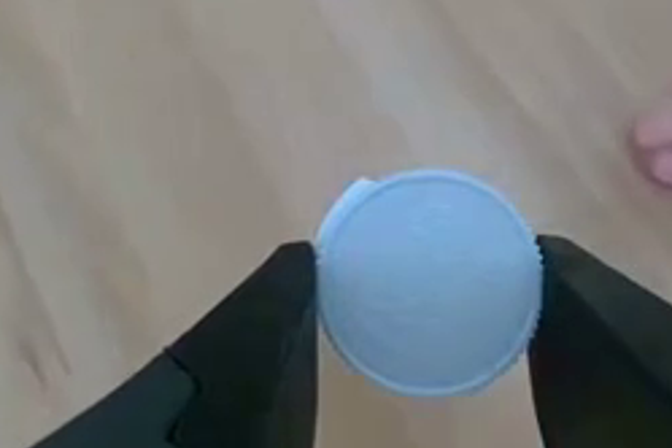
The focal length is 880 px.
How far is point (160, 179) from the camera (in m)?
0.199
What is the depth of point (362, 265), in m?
0.103
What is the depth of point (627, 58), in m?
0.203
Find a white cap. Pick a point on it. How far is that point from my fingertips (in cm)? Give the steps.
Where the fingertips would meet: at (417, 281), depth ≈ 10.9 cm
White cap: at (425, 244), depth ≈ 10.3 cm
Ahead = object depth − fingertip depth = 10.3 − 10.9 = -0.6 cm
Right of the fingertips ≈ 0.0 cm
Down from the fingertips ≈ -0.5 cm
Straight-line distance = √(ahead² + right² + down²) = √((-0.6)² + 0.0² + (-0.5)²) = 0.8 cm
